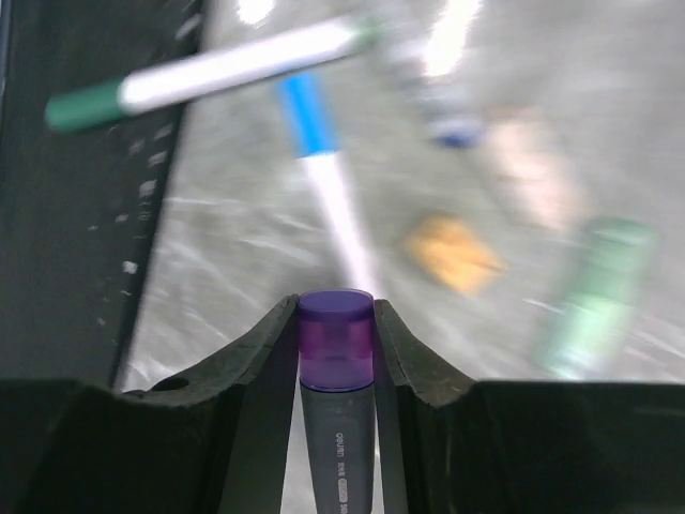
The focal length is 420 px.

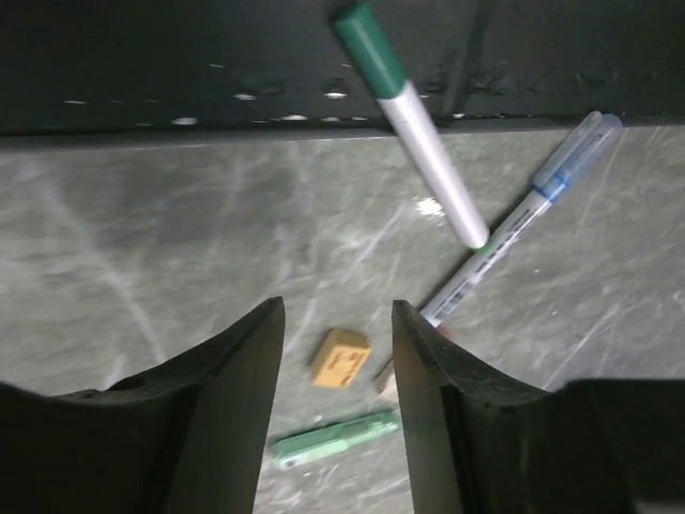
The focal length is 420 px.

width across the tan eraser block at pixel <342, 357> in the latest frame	0.025 meters.
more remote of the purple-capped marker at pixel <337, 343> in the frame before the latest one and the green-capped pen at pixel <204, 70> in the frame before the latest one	The green-capped pen.
